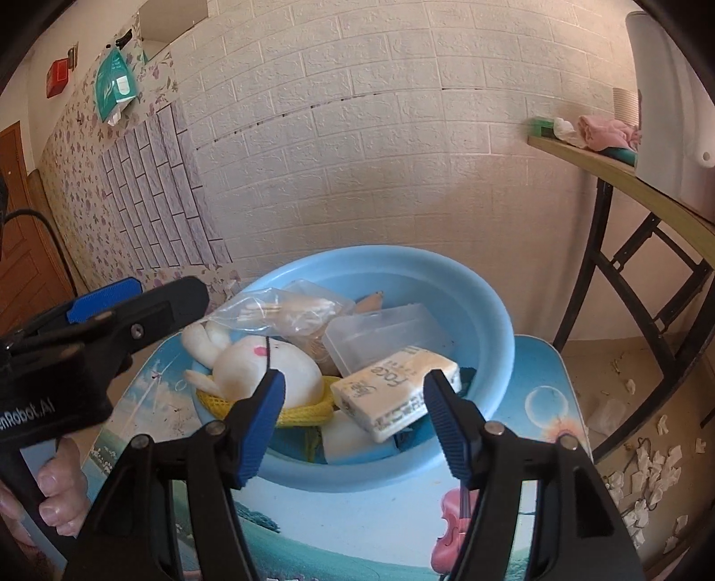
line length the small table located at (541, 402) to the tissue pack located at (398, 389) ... 17.8 cm
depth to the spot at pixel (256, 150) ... 59.8 cm
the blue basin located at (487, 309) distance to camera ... 19.5 cm
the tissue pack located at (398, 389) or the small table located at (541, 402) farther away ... The small table
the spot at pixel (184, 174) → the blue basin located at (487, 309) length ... 88.8 cm
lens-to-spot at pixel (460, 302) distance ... 23.2 cm
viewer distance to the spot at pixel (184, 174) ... 66.9 cm
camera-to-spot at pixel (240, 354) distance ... 17.0 cm
